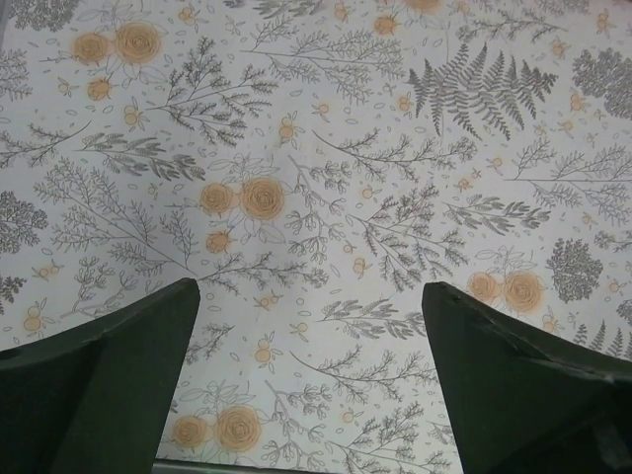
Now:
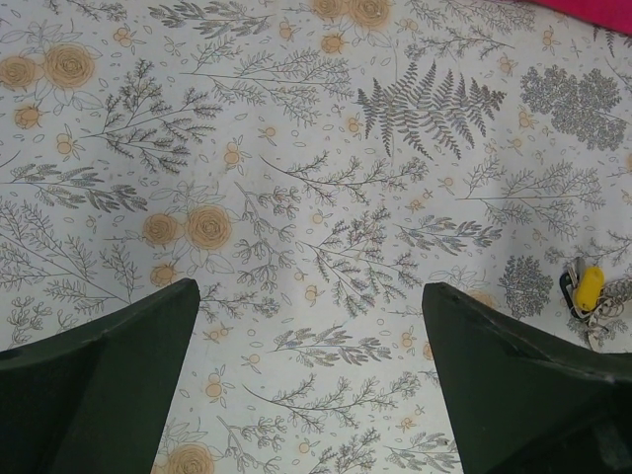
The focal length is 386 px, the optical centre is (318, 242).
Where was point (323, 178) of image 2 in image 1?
[373, 154]
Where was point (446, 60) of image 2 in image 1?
[498, 42]
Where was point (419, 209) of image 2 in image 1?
[467, 188]
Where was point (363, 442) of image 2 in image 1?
[407, 416]
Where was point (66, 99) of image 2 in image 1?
[134, 73]
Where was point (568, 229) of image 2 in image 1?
[619, 214]
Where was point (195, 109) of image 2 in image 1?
[252, 85]
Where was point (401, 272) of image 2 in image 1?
[448, 249]
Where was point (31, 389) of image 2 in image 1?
on the gripper
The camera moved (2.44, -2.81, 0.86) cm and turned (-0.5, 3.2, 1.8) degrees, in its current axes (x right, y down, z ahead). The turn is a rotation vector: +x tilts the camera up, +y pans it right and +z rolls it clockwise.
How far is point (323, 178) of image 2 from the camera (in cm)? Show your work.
In image 1: (373, 154)
Lens distortion: small
Without the rotation = (373, 154) rotated by (0.5, -3.2, -1.8) degrees = (348, 150)
Shift in y = 150 − 178 = -28 px
Pixels from centre = 150 − 242 = -92 px
Depth = (focal length × move down − pixels from centre × move ahead) ÷ shift = (386 × (-2.81) − (-92) × 0.86) ÷ (-28) = (-1084.66 − (-79.12)) ÷ (-28) = -1005.54 ÷ (-28) = 35.9 cm
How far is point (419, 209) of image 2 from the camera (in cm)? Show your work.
In image 1: (467, 188)
Lens distortion: small
Without the rotation = (467, 188) rotated by (0.5, -3.2, -1.8) degrees = (441, 181)
Shift in y = 181 − 209 = -28 px
Pixels from centre = 181 − 242 = -61 px
Depth = (focal length × move down − pixels from centre × move ahead) ÷ shift = (386 × (-2.81) − (-61) × 0.86) ÷ (-28) = (-1084.66 − (-52.46)) ÷ (-28) = -1032.2 ÷ (-28) = 36.9 cm
